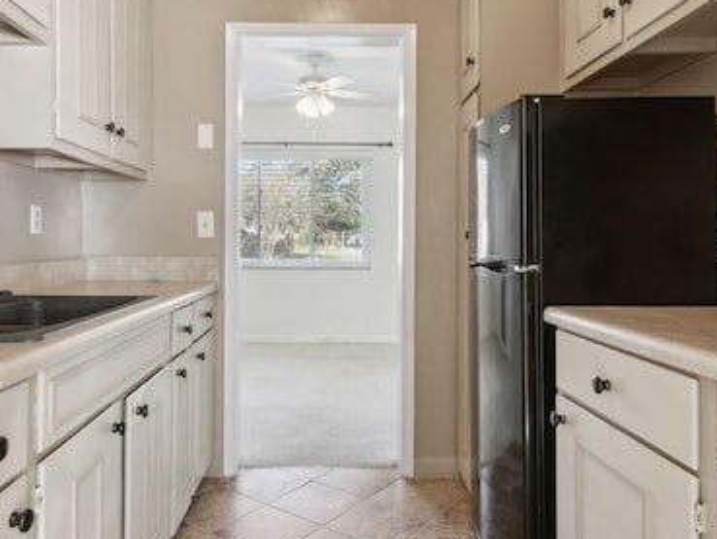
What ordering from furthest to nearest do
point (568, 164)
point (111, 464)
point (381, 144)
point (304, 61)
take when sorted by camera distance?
1. point (381, 144)
2. point (304, 61)
3. point (568, 164)
4. point (111, 464)

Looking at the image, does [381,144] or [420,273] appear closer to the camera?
[420,273]

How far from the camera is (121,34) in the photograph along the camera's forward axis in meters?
2.12

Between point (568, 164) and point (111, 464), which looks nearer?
point (111, 464)

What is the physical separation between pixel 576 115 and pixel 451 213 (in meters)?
1.07

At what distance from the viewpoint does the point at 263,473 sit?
2648mm

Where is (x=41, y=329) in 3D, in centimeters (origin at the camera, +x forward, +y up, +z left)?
(104, -11, 61)

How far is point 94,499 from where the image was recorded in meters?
1.22

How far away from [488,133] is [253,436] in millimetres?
2134

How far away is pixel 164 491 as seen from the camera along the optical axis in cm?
175

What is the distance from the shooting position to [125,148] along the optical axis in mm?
2162

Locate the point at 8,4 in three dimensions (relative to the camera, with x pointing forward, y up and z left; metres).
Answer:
(1.35, 0.67, 0.89)

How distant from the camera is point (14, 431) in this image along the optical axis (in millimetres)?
893

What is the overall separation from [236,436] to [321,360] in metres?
2.54

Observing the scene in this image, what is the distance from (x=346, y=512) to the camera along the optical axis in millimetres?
2295

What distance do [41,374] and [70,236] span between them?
5.25ft

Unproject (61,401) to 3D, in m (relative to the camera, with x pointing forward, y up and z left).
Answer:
(1.05, -0.25, 0.57)

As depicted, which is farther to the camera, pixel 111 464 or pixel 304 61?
pixel 304 61

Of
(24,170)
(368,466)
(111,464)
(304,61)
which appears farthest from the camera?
(304,61)

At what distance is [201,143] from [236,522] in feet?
5.34

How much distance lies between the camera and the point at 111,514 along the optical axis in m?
1.32

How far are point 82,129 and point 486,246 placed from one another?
4.57 ft

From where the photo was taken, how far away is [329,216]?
19.9 feet
